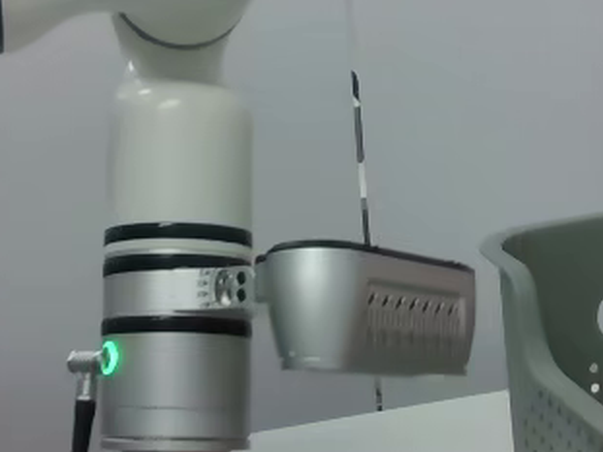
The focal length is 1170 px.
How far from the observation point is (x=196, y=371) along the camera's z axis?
436mm

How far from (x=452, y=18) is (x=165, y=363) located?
0.518 metres

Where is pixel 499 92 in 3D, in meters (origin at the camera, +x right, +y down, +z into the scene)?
(0.150, -0.102, 0.898)

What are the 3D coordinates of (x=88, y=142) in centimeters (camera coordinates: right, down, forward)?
(-15.9, -6.2, 87.4)

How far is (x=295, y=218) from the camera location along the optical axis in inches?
35.94

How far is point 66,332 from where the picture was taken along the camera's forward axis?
905 millimetres

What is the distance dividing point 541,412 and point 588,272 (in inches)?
4.34

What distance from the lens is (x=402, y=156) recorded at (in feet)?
2.982

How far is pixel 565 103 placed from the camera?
2.959 ft

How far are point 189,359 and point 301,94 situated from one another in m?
0.478

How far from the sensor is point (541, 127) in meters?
0.907

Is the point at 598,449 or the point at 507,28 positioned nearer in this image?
the point at 598,449

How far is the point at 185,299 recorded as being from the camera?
439 millimetres

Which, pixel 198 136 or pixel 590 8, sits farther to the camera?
pixel 590 8

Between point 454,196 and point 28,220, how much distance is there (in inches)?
12.94

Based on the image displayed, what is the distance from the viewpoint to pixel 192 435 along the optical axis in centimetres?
43.0

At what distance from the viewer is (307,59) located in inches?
34.69

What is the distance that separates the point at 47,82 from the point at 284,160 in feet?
0.610

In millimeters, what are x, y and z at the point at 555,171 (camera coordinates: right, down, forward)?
(196, -42, 917)

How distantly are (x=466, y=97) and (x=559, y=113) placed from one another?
7.2 centimetres

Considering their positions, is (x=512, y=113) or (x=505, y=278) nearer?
(x=505, y=278)
